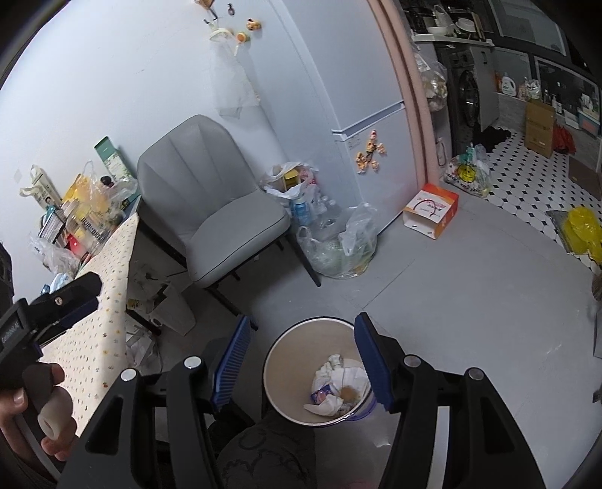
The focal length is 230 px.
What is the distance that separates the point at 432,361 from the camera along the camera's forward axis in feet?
2.186

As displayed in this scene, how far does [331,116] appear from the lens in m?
0.704

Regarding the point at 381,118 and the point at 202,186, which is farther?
the point at 202,186

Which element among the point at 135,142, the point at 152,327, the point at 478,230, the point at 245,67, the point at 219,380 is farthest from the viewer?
the point at 152,327

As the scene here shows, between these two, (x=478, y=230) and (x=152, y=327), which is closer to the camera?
(x=478, y=230)

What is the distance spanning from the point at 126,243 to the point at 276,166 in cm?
94.4

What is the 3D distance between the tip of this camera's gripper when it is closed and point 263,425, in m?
0.377

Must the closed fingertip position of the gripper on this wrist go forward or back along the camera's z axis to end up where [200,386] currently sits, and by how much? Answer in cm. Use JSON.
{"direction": "back", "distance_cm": 6.5}

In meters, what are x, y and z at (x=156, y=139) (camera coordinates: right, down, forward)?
(-0.701, -0.572, 0.846)

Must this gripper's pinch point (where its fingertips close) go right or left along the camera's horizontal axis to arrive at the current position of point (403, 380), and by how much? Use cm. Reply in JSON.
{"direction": "right", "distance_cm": 3.4}

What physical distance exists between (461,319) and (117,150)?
165.2cm

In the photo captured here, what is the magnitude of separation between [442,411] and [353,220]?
79.5 cm

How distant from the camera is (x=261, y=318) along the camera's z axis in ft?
3.540

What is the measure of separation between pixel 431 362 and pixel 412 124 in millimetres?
1022

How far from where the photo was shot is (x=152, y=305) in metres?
1.116

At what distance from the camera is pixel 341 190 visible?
1021 millimetres

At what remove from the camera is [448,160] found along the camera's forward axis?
3.771 ft

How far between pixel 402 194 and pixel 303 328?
0.893m

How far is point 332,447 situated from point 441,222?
41.31 inches

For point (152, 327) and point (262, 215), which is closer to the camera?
point (262, 215)

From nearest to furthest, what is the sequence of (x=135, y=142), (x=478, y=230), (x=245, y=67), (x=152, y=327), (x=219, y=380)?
(x=219, y=380)
(x=245, y=67)
(x=135, y=142)
(x=478, y=230)
(x=152, y=327)

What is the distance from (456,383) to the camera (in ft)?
0.201

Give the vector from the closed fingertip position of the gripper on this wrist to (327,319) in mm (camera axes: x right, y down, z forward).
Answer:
(55, 95, 356)

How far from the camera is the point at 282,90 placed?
2.519 ft

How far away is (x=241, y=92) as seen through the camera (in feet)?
2.930

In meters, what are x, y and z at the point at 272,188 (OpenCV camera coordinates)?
(-0.144, -0.350, 1.117)

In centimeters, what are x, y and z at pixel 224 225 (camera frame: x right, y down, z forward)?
(-31.3, -13.5, 90.5)
